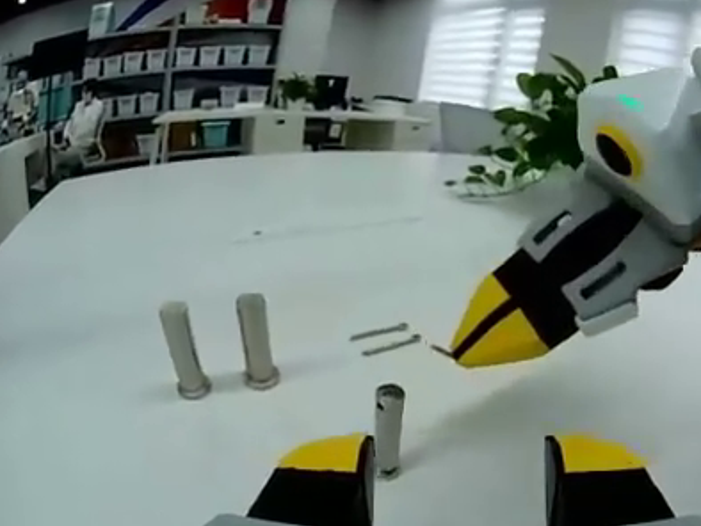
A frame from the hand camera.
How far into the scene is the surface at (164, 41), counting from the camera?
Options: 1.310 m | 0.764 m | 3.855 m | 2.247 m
3.855 m
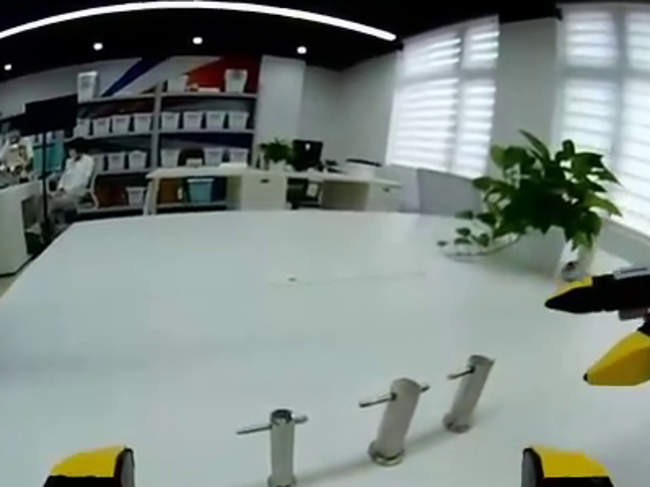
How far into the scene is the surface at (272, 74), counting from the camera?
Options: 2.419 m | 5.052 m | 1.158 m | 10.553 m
5.052 m
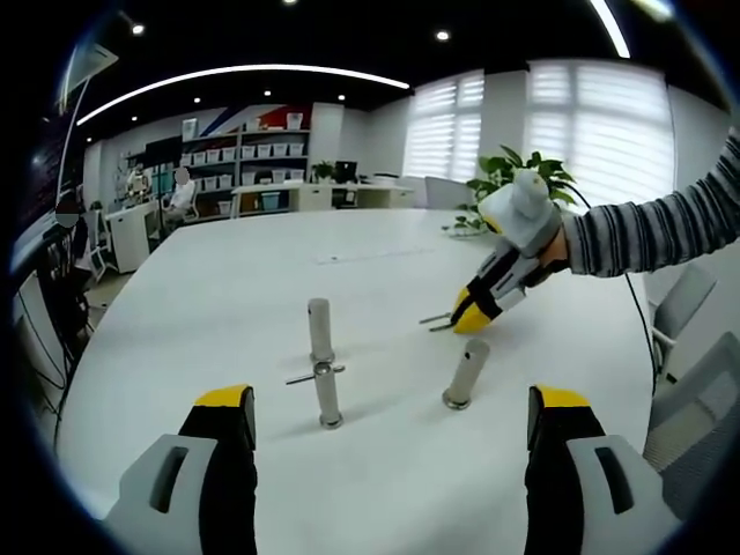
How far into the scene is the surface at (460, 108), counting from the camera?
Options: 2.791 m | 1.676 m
2.791 m
